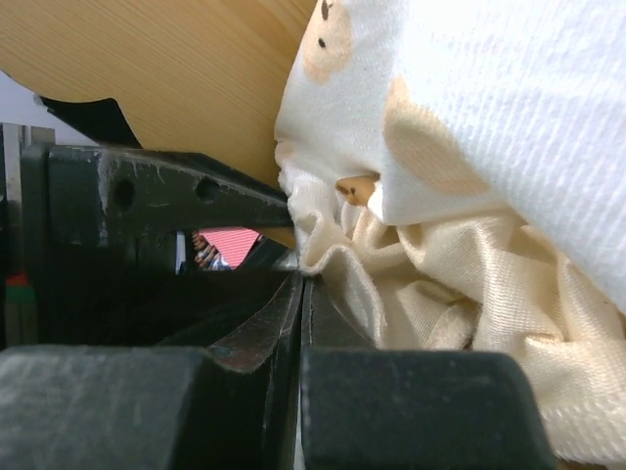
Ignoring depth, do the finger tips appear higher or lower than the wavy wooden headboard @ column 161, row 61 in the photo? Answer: lower
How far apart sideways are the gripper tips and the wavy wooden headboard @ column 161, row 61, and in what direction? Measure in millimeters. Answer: left 59
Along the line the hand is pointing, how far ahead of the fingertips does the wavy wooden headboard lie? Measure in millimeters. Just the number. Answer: 69
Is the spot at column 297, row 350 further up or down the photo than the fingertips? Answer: down
